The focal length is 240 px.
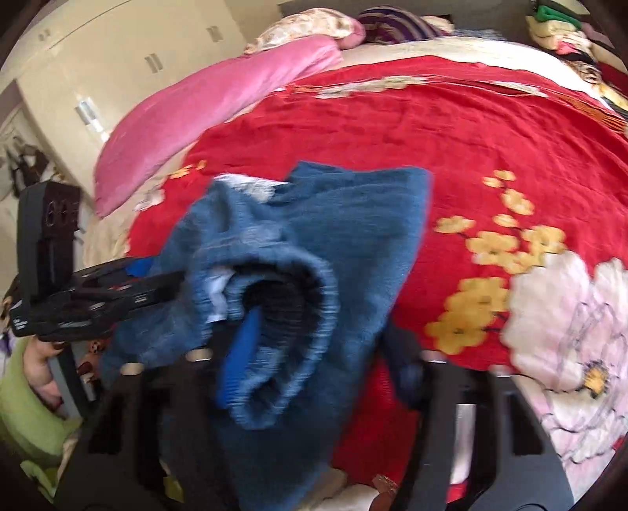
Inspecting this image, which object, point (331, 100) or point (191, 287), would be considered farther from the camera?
point (331, 100)

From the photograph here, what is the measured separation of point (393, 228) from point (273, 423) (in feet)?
0.346

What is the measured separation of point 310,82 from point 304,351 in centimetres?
60.1

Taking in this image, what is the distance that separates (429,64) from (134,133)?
83.1cm

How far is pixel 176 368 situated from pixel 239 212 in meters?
0.099

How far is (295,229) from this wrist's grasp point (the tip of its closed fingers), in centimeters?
4.9

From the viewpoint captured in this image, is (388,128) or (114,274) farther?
(388,128)

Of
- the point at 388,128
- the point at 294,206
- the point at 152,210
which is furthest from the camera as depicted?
the point at 152,210

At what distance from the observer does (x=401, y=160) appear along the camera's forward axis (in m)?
0.180

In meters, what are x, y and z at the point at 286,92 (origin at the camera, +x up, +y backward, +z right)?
(0.381, -0.492, -0.065)

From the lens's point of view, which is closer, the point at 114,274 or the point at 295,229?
the point at 295,229

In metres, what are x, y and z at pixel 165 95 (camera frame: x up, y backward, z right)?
(0.555, -0.610, -0.528)

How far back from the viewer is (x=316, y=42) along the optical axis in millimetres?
669

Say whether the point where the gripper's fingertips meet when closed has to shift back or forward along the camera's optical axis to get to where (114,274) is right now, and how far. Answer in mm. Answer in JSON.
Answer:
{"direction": "forward", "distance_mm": 35}

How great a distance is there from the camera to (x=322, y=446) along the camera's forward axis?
3.00 inches

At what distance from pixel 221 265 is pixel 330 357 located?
61 millimetres

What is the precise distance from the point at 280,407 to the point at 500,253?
130mm

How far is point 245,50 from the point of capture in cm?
87.5

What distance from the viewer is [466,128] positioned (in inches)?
7.10

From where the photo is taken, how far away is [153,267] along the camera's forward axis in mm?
180

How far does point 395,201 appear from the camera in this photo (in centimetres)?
11.9

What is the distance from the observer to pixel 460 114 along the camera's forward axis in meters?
0.197

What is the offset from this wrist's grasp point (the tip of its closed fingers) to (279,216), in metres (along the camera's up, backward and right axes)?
(0.057, -0.015, -0.022)

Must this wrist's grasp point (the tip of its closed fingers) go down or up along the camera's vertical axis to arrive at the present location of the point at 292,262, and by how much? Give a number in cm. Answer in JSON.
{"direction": "up", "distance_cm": 3.2}

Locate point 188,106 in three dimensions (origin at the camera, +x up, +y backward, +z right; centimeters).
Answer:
(42.6, -55.2, -36.9)

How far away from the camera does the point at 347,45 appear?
0.989 m

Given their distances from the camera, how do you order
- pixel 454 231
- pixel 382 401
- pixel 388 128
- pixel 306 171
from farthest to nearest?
pixel 388 128
pixel 306 171
pixel 454 231
pixel 382 401
